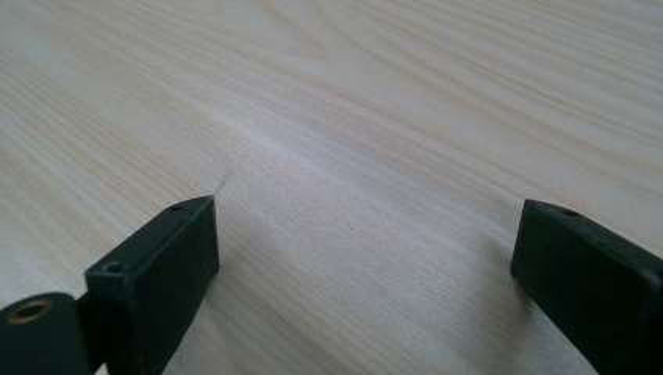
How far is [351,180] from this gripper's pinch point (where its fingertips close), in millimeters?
9

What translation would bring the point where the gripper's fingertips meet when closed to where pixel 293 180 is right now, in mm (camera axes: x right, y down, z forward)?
(-22, -9, 2)

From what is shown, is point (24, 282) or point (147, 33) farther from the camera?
point (147, 33)

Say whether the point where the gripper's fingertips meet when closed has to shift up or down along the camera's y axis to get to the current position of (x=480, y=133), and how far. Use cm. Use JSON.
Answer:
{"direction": "up", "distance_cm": 2.6}

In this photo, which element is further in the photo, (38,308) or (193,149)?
(193,149)

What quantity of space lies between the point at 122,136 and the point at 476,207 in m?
0.126

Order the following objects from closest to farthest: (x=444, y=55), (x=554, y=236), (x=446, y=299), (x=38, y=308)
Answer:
(x=38, y=308) → (x=554, y=236) → (x=446, y=299) → (x=444, y=55)

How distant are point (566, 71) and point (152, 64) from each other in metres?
0.170

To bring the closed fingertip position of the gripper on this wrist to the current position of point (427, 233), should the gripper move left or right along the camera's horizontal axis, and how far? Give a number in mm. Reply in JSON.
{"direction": "right", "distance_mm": 21}

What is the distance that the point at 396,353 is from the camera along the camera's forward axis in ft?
0.296

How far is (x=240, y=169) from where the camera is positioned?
117 mm

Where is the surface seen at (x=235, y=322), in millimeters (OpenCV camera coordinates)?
(-26, 37, 94)

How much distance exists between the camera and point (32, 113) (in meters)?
0.128

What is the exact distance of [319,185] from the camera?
0.114 m

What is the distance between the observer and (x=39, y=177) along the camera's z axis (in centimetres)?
11.5

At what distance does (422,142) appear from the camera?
0.400 feet

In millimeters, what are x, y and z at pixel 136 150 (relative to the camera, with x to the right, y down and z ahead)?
(-69, -13, 120)

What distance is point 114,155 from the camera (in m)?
0.119

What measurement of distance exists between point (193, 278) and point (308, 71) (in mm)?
96

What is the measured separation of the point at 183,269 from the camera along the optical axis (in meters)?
0.069

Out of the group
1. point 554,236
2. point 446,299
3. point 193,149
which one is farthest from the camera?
point 193,149

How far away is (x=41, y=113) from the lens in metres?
0.128

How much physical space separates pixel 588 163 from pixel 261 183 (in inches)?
4.45

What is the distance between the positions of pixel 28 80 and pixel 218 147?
8.8 cm

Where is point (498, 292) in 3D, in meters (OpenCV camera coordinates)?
(0.048, 0.031, 0.097)

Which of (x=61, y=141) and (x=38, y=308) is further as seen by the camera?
(x=61, y=141)

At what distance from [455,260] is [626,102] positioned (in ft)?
0.321
